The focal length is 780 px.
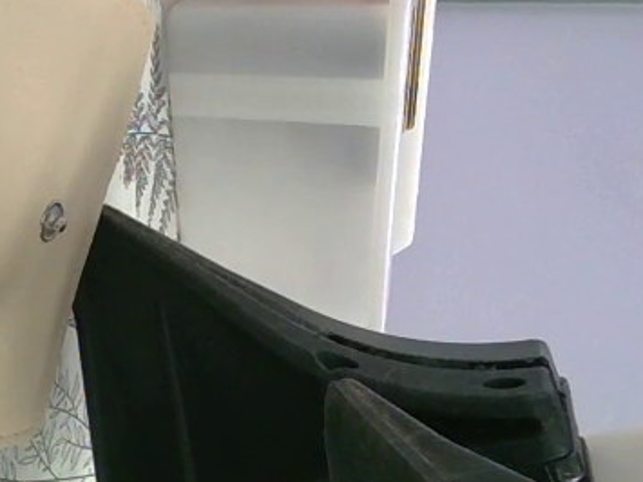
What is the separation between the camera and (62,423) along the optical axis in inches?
8.40

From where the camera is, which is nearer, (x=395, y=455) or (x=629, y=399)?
(x=395, y=455)

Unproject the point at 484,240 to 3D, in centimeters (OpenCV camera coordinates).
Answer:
(15.0, 0.1, 79.4)

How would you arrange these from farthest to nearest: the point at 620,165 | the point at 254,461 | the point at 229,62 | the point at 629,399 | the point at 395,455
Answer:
the point at 620,165, the point at 629,399, the point at 229,62, the point at 254,461, the point at 395,455

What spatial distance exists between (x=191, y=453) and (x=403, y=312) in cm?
61.8

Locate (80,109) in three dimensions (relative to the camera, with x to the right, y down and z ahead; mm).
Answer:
(-50, -28, 158)

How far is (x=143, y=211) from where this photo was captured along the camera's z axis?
0.26 m

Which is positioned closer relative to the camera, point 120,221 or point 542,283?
point 120,221

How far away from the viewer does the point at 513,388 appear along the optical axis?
15.7 centimetres

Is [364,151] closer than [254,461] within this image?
No

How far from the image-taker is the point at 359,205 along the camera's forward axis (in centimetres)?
26.6

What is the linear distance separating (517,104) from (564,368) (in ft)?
0.87

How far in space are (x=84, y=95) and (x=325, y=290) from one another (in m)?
0.14

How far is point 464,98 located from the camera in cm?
84.2

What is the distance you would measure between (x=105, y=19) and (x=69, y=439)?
12.4 centimetres

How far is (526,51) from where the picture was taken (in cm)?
85.0

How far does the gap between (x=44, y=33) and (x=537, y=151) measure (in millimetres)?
722

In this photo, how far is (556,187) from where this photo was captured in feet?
2.63

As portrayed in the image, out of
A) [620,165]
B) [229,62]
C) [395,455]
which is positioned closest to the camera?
[395,455]

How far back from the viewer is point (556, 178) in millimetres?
806

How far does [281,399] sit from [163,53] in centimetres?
13.9

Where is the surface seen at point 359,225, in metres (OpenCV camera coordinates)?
(0.011, -0.005, 0.269)

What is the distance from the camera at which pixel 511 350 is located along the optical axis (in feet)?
0.61
